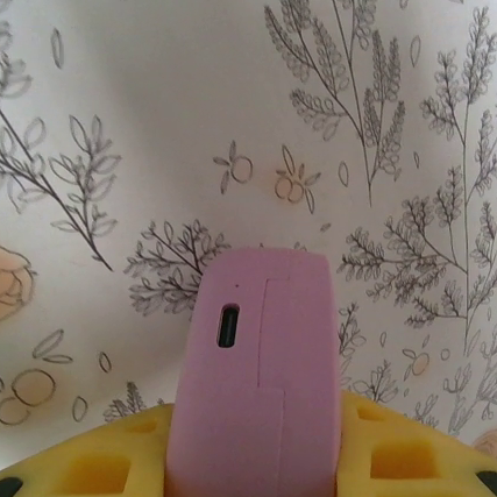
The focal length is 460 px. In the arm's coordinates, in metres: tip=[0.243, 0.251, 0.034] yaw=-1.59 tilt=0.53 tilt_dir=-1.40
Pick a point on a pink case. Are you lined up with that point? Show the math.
Pink case: at (253, 449)
Spot straight below the gripper: (194, 363)
Error right in the picture ≈ -0.012 m, ignoring height (the point only appears right of the landing spot because of the viewpoint)
Error up in the picture ≈ 0.017 m, ignoring height (the point only appears below the landing spot because of the viewpoint)
Picture right, in the arm's axes = (cos(yaw), sin(yaw)) = (cos(-1.59), sin(-1.59)) = (-0.019, -1.000)
Picture up, in the arm's axes = (-sin(yaw), cos(yaw)) = (1.000, -0.019)
Move = error right · picture right + error up · picture up = -0.012 · (-0.019, -1.000) + 0.017 · (1.000, -0.019) = (0.017, 0.012) m
Goal = tip + move = (0.243, 0.251) + (0.017, 0.012) = (0.260, 0.263) m
Length of the move = √(0.017² + 0.012²) = 0.021 m
Lined up (within 0.02 m)? 0.021 ≥ 0.02, so no
